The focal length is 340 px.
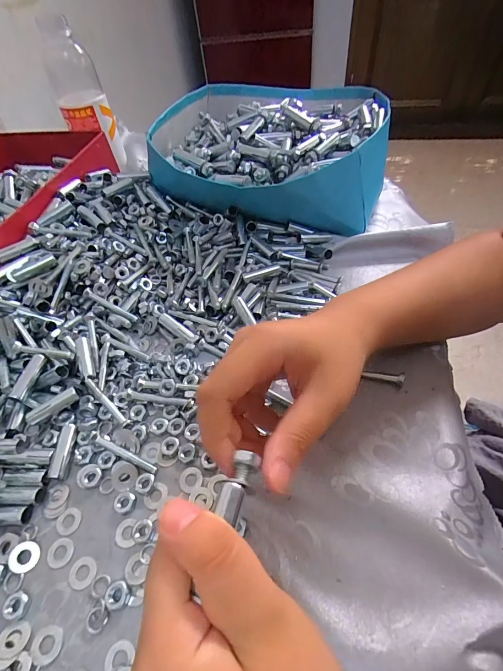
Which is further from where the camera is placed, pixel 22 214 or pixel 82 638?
pixel 22 214

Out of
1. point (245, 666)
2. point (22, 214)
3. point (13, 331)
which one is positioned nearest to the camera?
point (245, 666)

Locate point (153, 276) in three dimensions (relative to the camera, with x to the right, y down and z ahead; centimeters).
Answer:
(-10.3, -6.2, 35.1)

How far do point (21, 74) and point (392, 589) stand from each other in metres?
1.232

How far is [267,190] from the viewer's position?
0.332 meters

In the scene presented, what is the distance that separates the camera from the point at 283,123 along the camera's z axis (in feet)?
1.259

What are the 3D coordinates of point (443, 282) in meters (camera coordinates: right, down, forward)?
(0.143, -0.040, 0.250)

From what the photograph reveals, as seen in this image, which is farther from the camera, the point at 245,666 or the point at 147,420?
the point at 147,420

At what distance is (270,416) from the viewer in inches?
8.42

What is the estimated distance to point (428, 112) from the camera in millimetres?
2189

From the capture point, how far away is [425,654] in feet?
0.554

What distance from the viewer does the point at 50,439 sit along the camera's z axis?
0.257 metres

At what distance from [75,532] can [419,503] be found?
223mm

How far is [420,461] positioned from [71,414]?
266 millimetres

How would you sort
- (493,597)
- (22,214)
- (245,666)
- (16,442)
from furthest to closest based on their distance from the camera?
1. (22,214)
2. (16,442)
3. (493,597)
4. (245,666)

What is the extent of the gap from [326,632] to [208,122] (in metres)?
0.455

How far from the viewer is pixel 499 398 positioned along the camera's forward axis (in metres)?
1.095

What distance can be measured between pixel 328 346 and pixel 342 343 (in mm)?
11

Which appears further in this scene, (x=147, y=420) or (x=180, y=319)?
(x=180, y=319)

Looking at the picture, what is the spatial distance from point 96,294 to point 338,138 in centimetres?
31.1

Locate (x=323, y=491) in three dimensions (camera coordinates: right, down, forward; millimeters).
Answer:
(48, 103, 222)

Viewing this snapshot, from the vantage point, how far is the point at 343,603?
0.187m

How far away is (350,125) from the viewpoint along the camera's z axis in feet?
1.295
